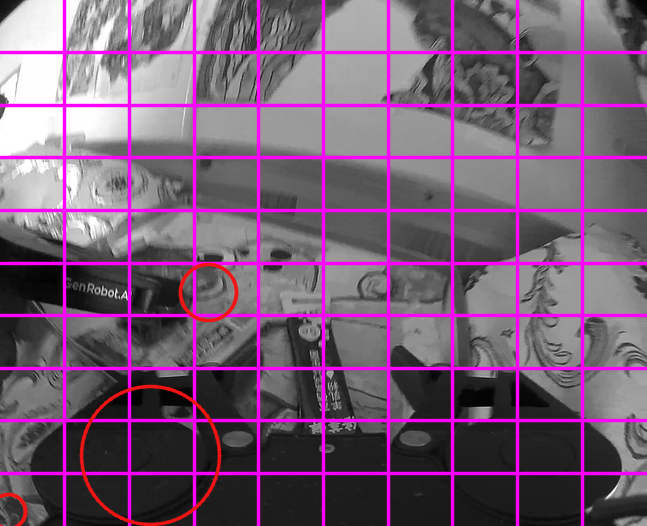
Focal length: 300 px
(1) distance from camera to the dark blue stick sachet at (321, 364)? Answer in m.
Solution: 0.200 m
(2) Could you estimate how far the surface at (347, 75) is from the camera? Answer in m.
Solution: 0.339 m
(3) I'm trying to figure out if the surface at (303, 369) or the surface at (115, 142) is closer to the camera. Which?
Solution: the surface at (303, 369)
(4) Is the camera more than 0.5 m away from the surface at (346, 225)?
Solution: no
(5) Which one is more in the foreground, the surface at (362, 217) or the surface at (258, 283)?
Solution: the surface at (258, 283)
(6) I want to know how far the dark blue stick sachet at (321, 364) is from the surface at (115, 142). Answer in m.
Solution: 0.481 m
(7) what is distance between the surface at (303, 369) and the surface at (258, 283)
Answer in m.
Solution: 0.119 m
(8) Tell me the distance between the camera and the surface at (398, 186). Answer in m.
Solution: 0.318 m
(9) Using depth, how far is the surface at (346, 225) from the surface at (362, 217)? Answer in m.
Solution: 0.021 m
